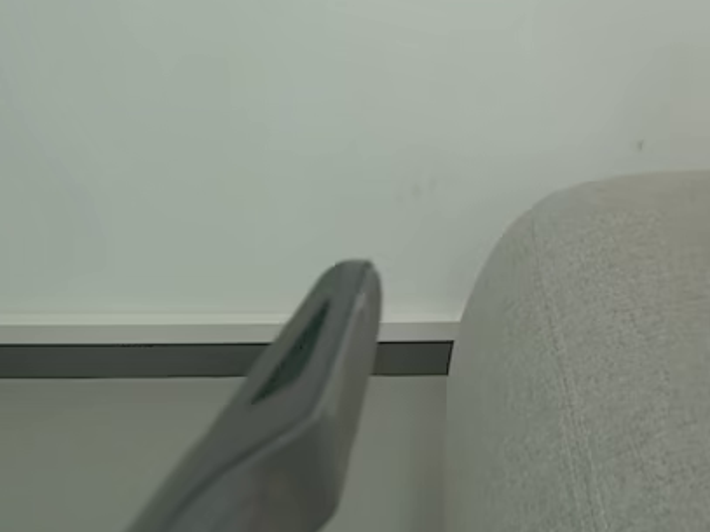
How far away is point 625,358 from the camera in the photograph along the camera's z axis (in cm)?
34.3

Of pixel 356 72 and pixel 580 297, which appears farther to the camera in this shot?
pixel 356 72

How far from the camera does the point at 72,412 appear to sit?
33.43 inches

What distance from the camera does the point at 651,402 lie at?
31.7 cm

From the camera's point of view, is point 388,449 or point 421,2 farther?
point 388,449

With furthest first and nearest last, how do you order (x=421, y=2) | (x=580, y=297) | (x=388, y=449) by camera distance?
(x=388, y=449) > (x=421, y=2) > (x=580, y=297)

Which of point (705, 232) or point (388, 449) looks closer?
point (705, 232)

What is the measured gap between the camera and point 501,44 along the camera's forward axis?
679 mm

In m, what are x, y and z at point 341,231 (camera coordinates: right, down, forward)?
(-0.011, -0.032, 0.783)

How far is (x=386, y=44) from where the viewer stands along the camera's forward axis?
2.261ft

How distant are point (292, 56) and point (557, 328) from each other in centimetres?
40.0

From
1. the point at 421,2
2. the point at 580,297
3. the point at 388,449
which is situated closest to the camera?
the point at 580,297

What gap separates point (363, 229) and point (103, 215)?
0.218 metres

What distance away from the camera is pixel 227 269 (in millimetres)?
813

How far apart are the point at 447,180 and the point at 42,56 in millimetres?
330

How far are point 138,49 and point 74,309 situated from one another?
10.32 inches

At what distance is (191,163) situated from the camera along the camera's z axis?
0.761 meters

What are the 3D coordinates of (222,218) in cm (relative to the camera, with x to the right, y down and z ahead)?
(-11.2, -4.2, 78.6)

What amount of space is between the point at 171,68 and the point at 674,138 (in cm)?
42.0

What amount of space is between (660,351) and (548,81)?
40.4 centimetres

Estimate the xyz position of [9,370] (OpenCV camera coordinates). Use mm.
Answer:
(-313, 96, 881)

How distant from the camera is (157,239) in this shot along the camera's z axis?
0.802 meters

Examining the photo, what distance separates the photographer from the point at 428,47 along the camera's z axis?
0.687 m
